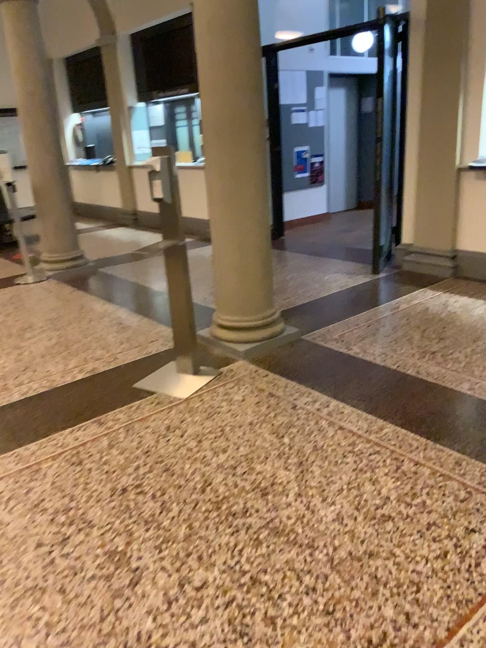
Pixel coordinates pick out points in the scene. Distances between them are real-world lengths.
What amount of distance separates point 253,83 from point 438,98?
7.48 ft

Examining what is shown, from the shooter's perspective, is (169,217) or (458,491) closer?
(458,491)

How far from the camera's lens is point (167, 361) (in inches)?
136

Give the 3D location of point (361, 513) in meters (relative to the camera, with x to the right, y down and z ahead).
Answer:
(0.46, 0.75, 2.05)

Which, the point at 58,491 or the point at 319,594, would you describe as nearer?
the point at 319,594

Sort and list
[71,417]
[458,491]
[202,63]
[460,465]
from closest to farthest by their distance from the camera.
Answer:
[458,491]
[460,465]
[71,417]
[202,63]

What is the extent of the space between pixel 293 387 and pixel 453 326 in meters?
1.36

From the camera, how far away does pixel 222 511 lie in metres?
2.10

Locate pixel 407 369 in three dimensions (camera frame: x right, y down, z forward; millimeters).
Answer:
(978, 311, 3182)

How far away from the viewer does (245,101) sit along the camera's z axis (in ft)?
10.4

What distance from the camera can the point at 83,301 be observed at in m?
4.99

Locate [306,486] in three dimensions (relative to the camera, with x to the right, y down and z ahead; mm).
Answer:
(266, 699, 2227)

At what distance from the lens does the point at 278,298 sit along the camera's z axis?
14.7 ft

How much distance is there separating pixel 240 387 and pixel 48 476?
1.16m

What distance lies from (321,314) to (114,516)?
2.47m

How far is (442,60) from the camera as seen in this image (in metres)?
4.59

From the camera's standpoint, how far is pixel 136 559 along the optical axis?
1.89 metres

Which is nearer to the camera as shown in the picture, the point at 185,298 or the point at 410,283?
the point at 185,298

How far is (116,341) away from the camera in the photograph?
3.93m

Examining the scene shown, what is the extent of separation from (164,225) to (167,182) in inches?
9.6

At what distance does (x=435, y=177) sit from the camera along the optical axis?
4.82 metres

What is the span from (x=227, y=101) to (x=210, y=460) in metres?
2.07

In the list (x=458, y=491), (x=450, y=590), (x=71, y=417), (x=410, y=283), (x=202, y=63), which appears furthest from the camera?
(x=410, y=283)
